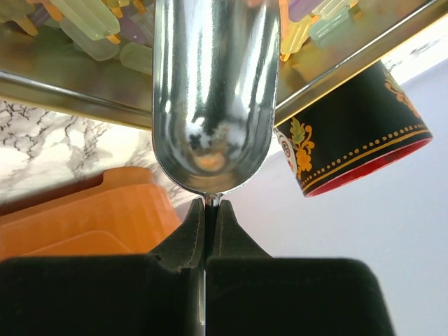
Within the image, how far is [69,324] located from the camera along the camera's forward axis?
0.096 feet

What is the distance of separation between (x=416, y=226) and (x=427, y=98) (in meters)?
0.189

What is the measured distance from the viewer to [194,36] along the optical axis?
0.319 ft

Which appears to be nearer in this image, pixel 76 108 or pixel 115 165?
pixel 76 108

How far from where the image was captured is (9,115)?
17.6 centimetres

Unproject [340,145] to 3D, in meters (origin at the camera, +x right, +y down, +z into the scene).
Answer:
(0.079, -0.016, 0.188)

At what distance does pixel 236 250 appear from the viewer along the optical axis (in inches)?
3.17

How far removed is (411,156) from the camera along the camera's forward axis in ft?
1.329

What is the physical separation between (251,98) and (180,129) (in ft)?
0.105

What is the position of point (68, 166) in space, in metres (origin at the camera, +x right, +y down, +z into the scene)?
(-0.151, -0.003, 0.261)

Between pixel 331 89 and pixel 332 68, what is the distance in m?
0.015

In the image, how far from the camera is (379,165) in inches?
9.77

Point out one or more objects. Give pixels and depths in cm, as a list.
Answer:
- scoop (213, 92): 10.9 cm

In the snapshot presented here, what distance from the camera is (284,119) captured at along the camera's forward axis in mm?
205

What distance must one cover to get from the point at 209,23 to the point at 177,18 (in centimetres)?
1.1

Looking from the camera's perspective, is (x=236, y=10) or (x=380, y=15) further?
(x=380, y=15)

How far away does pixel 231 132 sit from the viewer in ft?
0.381
